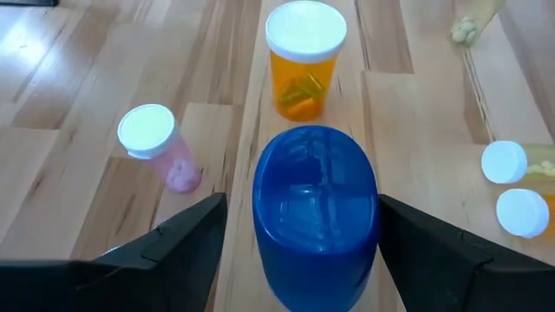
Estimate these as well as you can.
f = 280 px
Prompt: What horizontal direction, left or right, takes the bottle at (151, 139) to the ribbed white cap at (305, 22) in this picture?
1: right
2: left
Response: 1

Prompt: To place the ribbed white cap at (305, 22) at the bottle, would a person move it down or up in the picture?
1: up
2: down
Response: 2

